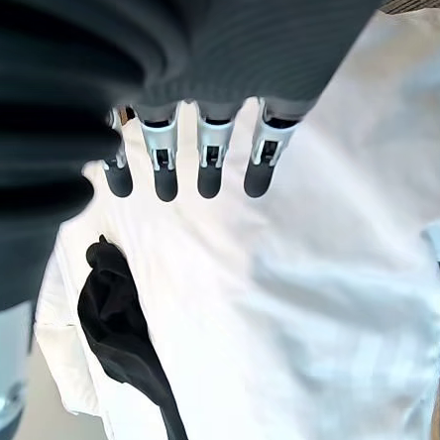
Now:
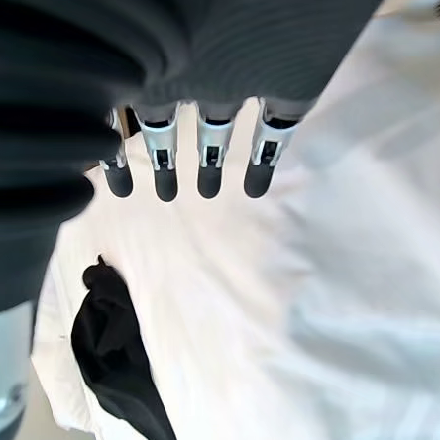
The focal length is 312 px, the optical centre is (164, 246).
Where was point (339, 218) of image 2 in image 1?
[289, 178]
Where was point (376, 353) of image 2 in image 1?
[326, 294]
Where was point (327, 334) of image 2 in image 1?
[285, 278]
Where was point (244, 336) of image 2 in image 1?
[219, 286]
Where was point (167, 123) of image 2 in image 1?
on the gripper
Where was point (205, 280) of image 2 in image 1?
[188, 242]
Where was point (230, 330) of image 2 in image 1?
[208, 282]
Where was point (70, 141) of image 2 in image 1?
on the gripper
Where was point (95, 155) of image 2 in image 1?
on the gripper
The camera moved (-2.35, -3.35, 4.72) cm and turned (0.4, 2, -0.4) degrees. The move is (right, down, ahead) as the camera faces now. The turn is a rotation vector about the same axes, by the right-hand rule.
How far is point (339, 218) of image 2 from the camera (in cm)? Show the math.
Match in image 1: (289, 178)
Lens distortion: small
Corrected for the turn = (289, 178) rotated by (-0.4, -2, 0.4) degrees = (277, 182)
Disparity in x = 277 - 339 = -62 px
Pixels from centre = 277 - 164 = 113 px
Depth = (focal length · move right - pixels from centre · move ahead) / disparity = (312 · (-2.35) - 113 · 4.72) / (-62) = (-733.2 - 533.36) / (-62) = -1266.56 / (-62) = 20.4 cm
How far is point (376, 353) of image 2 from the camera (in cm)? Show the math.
Match in image 1: (326, 294)
Lens distortion: small
Corrected for the turn = (326, 294) rotated by (-0.4, -2, 0.4) degrees = (312, 296)
Disparity in x = 312 - 376 = -64 px
Pixels from centre = 312 - 164 = 148 px
Depth = (focal length · move right - pixels from centre · move ahead) / disparity = (312 · (-2.35) - 148 · 4.72) / (-64) = (-733.2 - 698.56) / (-64) = -1431.76 / (-64) = 22.4 cm
